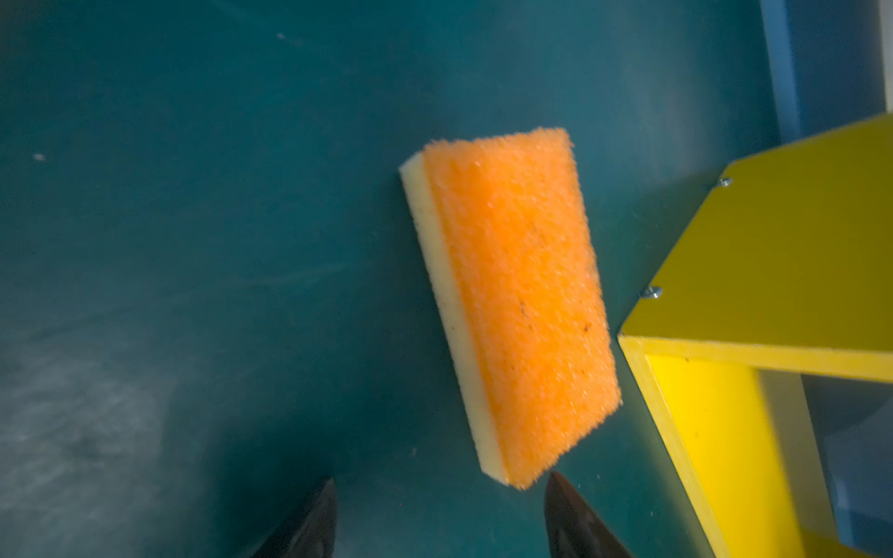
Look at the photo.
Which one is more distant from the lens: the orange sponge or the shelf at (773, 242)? The shelf.
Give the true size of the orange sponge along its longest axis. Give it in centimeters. Around 11.7 cm.
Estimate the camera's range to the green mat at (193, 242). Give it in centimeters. Around 8.3 cm.
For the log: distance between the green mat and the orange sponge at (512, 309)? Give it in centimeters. Around 9.8 cm.
